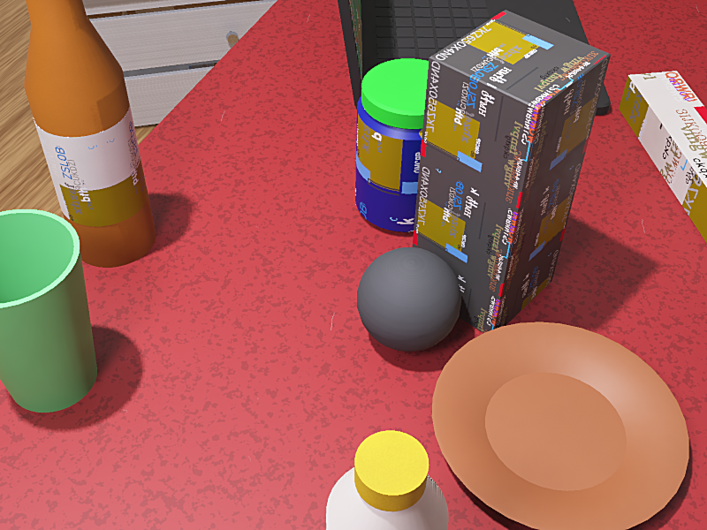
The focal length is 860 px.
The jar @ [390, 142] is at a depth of 577 millimetres.
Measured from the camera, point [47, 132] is 530 millimetres away.
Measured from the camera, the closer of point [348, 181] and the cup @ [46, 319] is the cup @ [46, 319].
